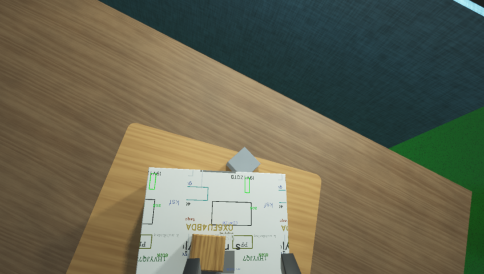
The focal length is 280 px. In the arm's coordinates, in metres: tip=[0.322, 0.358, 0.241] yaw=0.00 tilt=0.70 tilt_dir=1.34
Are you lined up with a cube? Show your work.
Cube: pixel (208, 251)
Where the gripper would land, going straight down: (210, 250)
Offset right in the image ≈ -0.002 m
Offset up in the image ≈ 0.000 m
Image right, in the arm's axes = (cos(yaw), sin(yaw)) = (cos(0.00), sin(0.00)) = (1.000, 0.000)
Image up, in the arm's axes = (-sin(yaw), cos(yaw)) = (0.000, 1.000)
Move = offset right · image right + offset up · image up = -0.002 · (1.000, 0.000) + 0.000 · (0.000, 1.000) = (-0.002, 0.000) m
New position = tip + move = (0.322, 0.358) + (-0.002, 0.000) = (0.320, 0.358) m
Length of the move = √((-0.002)² + 0.000²) = 0.002 m
Lined up (within 0.02 m)? 0.002 < 0.02, so yes
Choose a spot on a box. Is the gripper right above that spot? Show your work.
Box: pixel (213, 212)
Where the gripper would land, going straight down: (210, 250)
Offset right in the image ≈ 0.008 m
Offset up in the image ≈ 0.044 m
Image right, in the arm's axes = (cos(yaw), sin(yaw)) = (cos(0.00), sin(0.00)) = (1.000, 0.000)
Image up, in the arm's axes = (-sin(yaw), cos(yaw)) = (0.000, 1.000)
Move = offset right · image right + offset up · image up = 0.008 · (1.000, 0.000) + 0.044 · (0.000, 1.000) = (0.008, 0.044) m
New position = tip + move = (0.322, 0.358) + (0.008, 0.044) = (0.330, 0.402) m
Length of the move = √(0.008² + 0.044²) = 0.045 m
Lined up (within 0.02 m)? 0.045 ≥ 0.02, so no
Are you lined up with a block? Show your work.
Block: pixel (243, 162)
Where the gripper would land, going straight down: (210, 250)
Offset right in the image ≈ 0.064 m
Offset up in the image ≈ 0.127 m
Image right, in the arm's axes = (cos(yaw), sin(yaw)) = (cos(0.00), sin(0.00)) = (1.000, 0.000)
Image up, in the arm's axes = (-sin(yaw), cos(yaw)) = (0.000, 1.000)
Move = offset right · image right + offset up · image up = 0.064 · (1.000, 0.000) + 0.127 · (0.000, 1.000) = (0.064, 0.127) m
New position = tip + move = (0.322, 0.358) + (0.064, 0.127) = (0.386, 0.485) m
Length of the move = √(0.064² + 0.127²) = 0.142 m
Lined up (within 0.02 m)? 0.142 ≥ 0.02, so no
